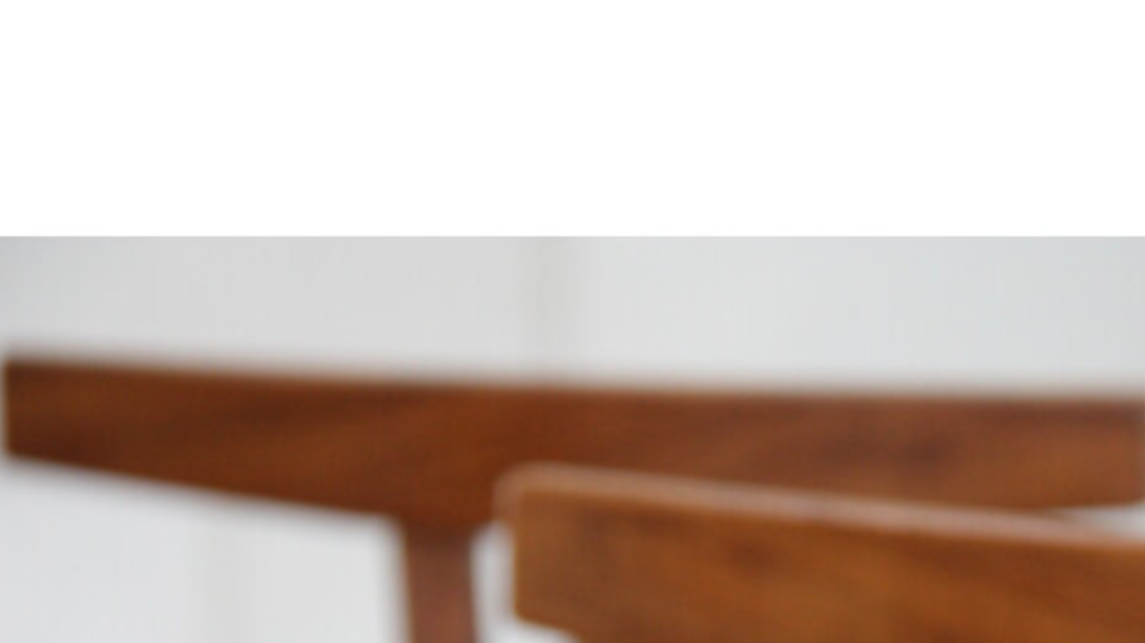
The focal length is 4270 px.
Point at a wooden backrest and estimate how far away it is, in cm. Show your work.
Pixel: (578, 425)
Opposite edges: (3, 415), (1143, 454)
Size in the image = √((1143 − 3)² + (454 − 415)²) = 1141 px
Physical size ≈ 38.2 cm
Depth = focal length × physical size / size in the image = 4270 × 38.2 / 1141 = 143.0 cm
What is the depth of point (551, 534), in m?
1.18
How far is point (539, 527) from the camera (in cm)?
118.0
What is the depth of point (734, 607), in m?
1.15
